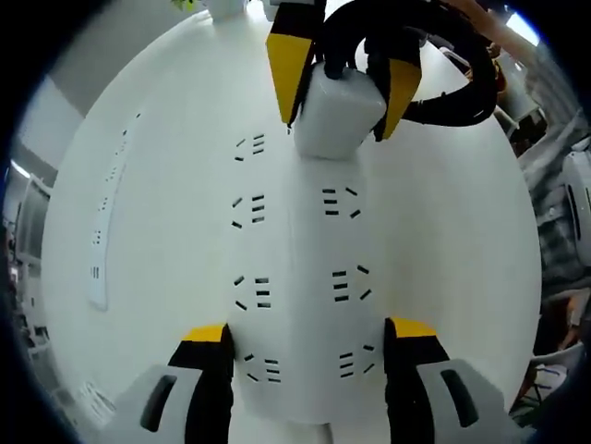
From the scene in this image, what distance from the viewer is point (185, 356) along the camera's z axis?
0.060 metres

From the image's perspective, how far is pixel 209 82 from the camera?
0.145m

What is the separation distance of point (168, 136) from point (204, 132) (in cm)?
4.2

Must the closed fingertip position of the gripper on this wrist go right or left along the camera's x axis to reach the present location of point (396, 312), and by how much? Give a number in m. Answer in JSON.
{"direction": "right", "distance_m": 0.062}

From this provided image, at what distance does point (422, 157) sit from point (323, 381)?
17.1cm

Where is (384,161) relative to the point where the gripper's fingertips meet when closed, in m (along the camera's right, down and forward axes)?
(0.062, -0.103, 0.004)

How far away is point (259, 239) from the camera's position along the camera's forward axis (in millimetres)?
92

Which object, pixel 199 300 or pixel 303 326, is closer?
pixel 303 326

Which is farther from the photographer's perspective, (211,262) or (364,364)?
(211,262)

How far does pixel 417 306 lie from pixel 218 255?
133 mm

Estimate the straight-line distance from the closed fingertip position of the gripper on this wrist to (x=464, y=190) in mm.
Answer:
170

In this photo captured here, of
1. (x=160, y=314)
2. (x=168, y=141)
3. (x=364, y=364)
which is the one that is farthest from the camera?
(x=168, y=141)

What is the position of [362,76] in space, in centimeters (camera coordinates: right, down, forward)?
(2.7, -7.2, 6.6)

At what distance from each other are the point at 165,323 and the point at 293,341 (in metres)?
0.094

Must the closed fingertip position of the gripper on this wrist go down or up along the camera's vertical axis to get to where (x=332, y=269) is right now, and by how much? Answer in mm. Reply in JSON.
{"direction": "up", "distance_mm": 34}

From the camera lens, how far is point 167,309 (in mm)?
102

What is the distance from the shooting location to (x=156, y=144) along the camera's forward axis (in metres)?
0.128

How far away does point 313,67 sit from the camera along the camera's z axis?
2.59 inches

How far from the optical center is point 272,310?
84 mm

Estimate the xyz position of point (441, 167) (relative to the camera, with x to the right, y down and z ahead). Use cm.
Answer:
(11.9, -5.6, 13.1)

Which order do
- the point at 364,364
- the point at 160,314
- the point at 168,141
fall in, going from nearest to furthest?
the point at 364,364 → the point at 160,314 → the point at 168,141

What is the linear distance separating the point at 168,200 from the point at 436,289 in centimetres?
20.3

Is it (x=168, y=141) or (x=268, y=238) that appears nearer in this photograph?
(x=268, y=238)

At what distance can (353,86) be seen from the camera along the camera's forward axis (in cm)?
6.2

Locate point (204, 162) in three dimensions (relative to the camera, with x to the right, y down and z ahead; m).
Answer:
(-0.073, -0.052, 0.123)

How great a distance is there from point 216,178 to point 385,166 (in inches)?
4.72

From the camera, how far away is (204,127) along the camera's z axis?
13.1 cm
